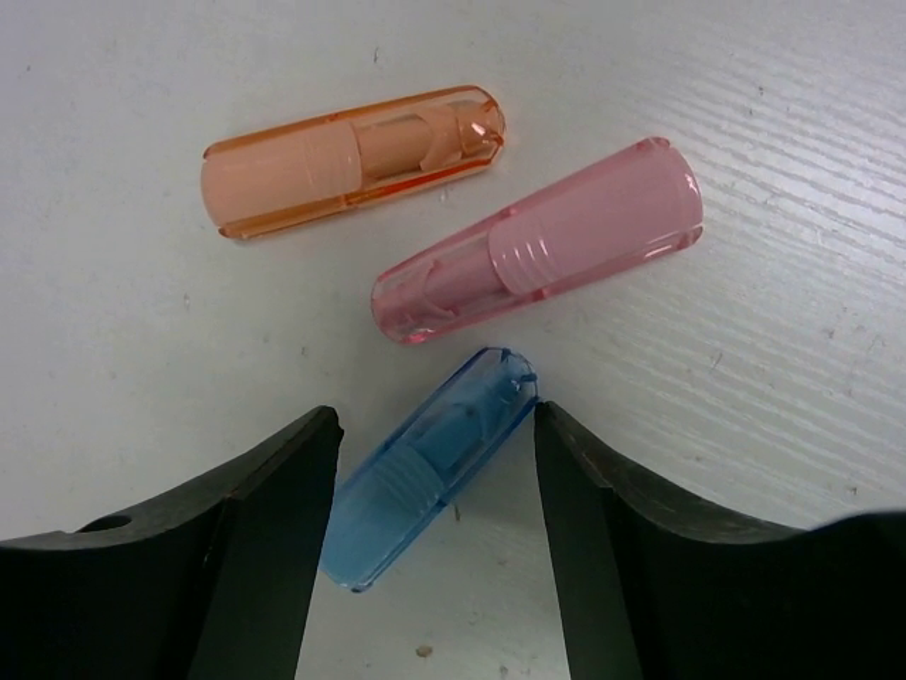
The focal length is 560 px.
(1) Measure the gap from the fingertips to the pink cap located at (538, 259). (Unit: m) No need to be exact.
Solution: about 0.05 m
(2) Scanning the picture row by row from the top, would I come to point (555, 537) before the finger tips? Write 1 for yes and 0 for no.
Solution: 0
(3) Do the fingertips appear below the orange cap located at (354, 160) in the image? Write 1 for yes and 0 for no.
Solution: 1
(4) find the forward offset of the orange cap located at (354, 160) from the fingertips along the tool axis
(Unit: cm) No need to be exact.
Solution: about 5 cm
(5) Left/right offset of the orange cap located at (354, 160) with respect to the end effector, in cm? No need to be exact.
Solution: 2 cm to the left
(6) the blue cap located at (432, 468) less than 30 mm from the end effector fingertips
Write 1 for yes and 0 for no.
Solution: 1
